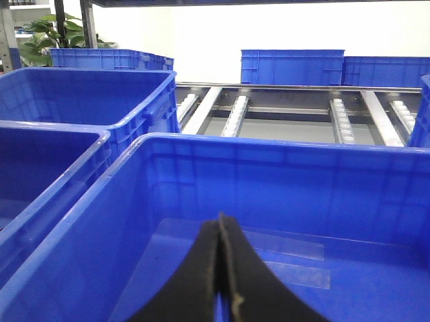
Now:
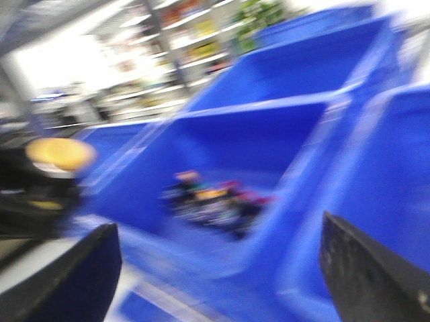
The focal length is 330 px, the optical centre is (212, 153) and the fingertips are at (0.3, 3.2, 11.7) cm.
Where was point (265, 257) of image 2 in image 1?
out of view
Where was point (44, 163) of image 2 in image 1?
out of view
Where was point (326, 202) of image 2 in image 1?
[65, 228]
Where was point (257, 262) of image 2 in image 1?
out of view
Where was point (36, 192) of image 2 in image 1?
out of view
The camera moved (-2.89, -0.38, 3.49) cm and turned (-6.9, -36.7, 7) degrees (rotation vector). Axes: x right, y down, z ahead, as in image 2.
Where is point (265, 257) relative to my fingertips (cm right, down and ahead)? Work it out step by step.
Match in image 1: out of view, so can't triangulate
Estimated depth ~ 33.8 cm
Right of the camera = (x - centre x) * depth / focal length = (265 - 212) * 33.8 / 330 = 5.4 cm
Down from the camera = (y - centre y) * depth / focal length = (257 - 153) * 33.8 / 330 = 10.7 cm
Offset = (right, down, depth) - fingertips = (5.4, 10.7, 33.8) - (0.3, 3.2, 11.7) = (5.1, 7.5, 22.1) cm
Would closing now pinch that exact spot? no
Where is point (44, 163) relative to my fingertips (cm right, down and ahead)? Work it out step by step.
Match in image 1: out of view, so can't triangulate
Estimated depth ~ 24.5 cm
Right of the camera = (x - centre x) * depth / focal length = (44 - 212) * 24.5 / 330 = -12.5 cm
Down from the camera = (y - centre y) * depth / focal length = (163 - 153) * 24.5 / 330 = 0.7 cm
Offset = (right, down, depth) - fingertips = (-12.5, 0.7, 24.5) - (0.3, 3.2, 11.7) = (-12.8, -2.5, 12.8) cm
Would closing now pinch that exact spot? no
